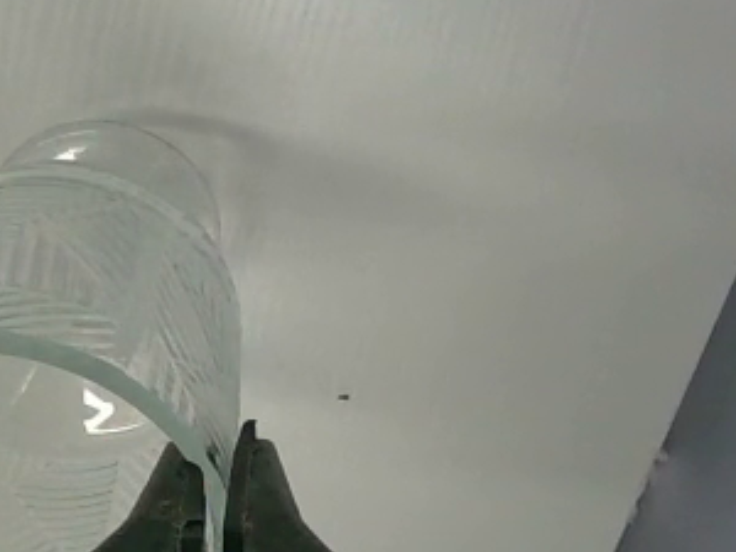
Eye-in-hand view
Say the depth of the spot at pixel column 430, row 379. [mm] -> 285 millimetres
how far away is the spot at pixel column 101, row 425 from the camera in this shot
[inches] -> 7.3 inches
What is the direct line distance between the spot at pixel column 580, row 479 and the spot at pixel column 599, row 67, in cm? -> 12.6 centimetres
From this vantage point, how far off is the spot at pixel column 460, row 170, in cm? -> 26.5 centimetres
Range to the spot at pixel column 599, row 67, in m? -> 0.263 metres
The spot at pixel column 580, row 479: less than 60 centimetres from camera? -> yes
